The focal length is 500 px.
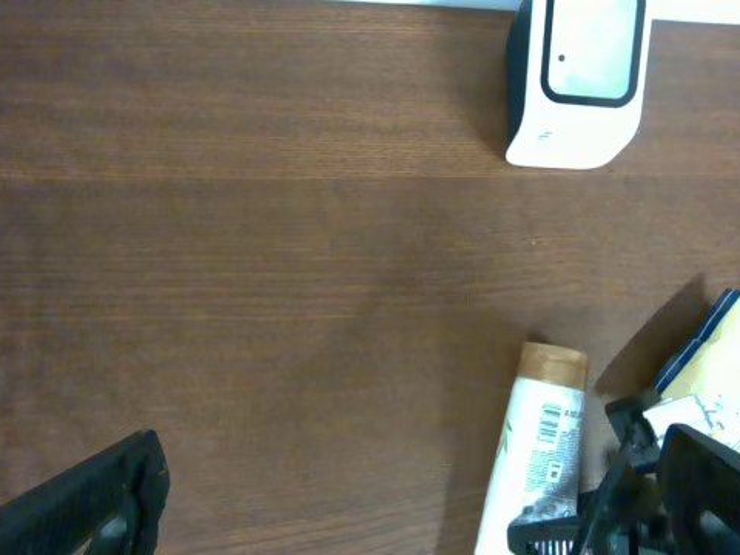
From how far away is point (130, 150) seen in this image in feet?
1.236

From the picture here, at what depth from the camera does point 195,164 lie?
37.9 cm

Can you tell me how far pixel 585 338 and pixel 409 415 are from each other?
152mm

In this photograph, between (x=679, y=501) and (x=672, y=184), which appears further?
(x=672, y=184)

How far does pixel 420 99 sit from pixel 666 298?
0.260 m

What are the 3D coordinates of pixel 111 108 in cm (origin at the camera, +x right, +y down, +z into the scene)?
(-18.6, -12.3, 38.0)

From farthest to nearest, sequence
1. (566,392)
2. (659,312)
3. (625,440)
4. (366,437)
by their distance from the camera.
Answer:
(659,312)
(366,437)
(566,392)
(625,440)

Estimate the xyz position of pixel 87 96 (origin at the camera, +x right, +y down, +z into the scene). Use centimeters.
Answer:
(-20.4, -13.1, 38.0)

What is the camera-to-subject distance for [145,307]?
1.183ft

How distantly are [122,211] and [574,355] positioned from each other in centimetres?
33.7

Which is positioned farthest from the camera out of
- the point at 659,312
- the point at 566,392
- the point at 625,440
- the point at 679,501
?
the point at 659,312

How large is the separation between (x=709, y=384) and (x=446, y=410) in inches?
7.38

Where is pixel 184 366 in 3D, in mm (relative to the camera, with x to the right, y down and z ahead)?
(-127, 61, 357)

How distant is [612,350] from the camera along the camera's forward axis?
381mm

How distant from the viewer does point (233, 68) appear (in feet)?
1.286

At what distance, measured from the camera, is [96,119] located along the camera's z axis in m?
0.378

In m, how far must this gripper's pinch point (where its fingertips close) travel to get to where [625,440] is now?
0.240

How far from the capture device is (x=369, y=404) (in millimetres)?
362

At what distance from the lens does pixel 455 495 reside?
35.6cm

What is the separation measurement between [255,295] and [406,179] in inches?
5.64

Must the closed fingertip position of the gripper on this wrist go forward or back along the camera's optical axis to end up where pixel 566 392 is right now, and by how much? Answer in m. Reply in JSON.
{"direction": "forward", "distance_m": 0.236}

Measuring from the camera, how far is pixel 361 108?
15.57 inches

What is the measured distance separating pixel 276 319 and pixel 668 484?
305 mm

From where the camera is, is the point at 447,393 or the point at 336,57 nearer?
the point at 447,393

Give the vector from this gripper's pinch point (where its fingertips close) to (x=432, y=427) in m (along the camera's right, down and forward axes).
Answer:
(0.038, 0.076, 0.268)

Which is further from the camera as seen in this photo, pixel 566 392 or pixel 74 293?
pixel 74 293

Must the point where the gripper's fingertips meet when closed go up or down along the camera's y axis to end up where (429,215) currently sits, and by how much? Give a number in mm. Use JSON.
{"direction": "up", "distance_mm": 82}
